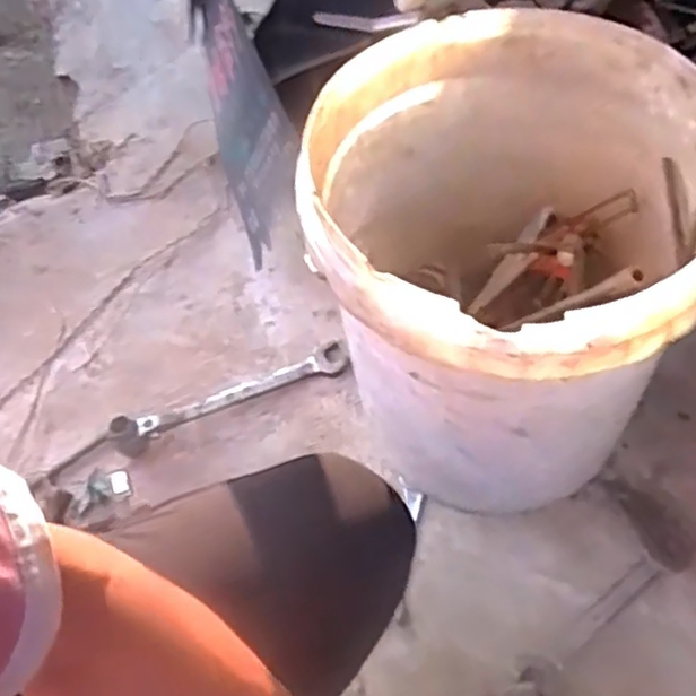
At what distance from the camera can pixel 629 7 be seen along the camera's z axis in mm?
901

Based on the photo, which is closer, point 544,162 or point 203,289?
point 544,162

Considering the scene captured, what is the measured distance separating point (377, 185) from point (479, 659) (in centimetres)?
43.6

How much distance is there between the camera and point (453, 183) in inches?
29.36

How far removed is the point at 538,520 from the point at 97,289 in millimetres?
664

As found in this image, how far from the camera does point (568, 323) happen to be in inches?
18.13

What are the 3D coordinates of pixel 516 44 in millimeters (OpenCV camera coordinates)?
(146, -263, 656)

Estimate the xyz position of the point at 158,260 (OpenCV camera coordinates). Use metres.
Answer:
(-0.261, -0.121, 1.049)

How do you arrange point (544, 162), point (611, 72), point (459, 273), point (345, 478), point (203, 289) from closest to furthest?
point (345, 478) < point (611, 72) < point (544, 162) < point (459, 273) < point (203, 289)

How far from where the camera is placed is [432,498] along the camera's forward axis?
77.7cm

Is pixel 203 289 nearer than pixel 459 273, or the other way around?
pixel 459 273

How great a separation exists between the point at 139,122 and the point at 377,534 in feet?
3.256

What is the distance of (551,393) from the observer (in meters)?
0.543

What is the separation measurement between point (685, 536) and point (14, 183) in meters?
1.279

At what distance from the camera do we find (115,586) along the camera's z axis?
382 mm

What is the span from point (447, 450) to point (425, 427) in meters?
0.030

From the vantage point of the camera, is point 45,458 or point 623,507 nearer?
point 623,507

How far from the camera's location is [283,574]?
1.746ft

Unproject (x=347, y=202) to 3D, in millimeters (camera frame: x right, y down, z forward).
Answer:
(0, -127, 666)

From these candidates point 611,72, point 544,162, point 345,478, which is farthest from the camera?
point 544,162

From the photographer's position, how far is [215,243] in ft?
3.422

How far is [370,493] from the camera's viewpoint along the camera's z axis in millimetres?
550

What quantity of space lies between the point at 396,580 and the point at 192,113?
2.739ft
